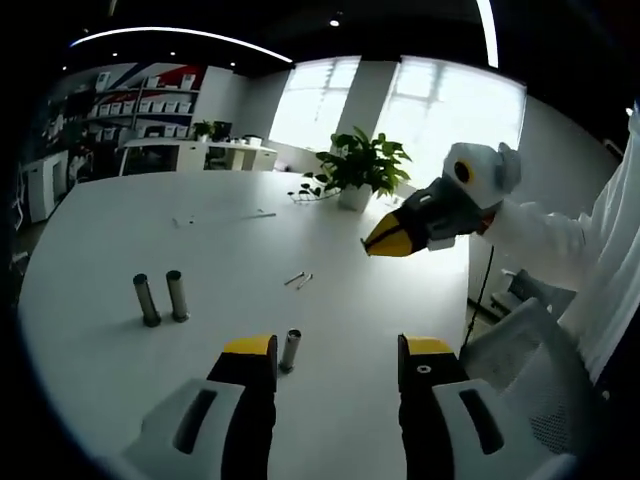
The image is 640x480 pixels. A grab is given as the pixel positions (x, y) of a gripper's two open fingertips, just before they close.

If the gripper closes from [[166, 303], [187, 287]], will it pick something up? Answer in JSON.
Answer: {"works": true}

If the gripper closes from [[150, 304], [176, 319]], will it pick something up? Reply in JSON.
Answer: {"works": false, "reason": "misses"}

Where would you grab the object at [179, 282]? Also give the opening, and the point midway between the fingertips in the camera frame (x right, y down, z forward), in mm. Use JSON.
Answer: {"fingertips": [[162, 298], [193, 292]], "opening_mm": 42, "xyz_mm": [-184, 61, 194]}

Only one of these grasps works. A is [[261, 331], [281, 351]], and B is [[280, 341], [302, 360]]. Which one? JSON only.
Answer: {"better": "B", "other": "finger_hits_object"}

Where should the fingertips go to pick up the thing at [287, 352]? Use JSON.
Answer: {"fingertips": [[273, 346], [306, 356]]}

